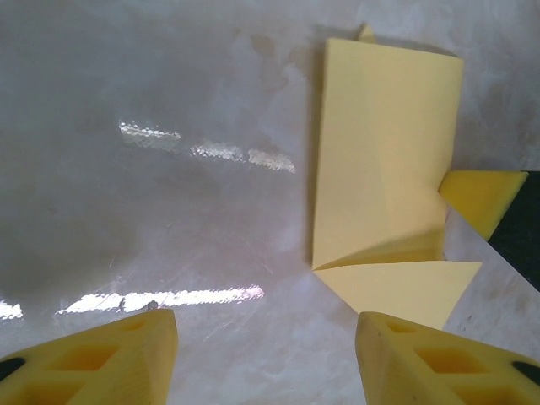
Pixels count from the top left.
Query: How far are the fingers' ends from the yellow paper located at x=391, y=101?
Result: About 0.116 m straight-line.
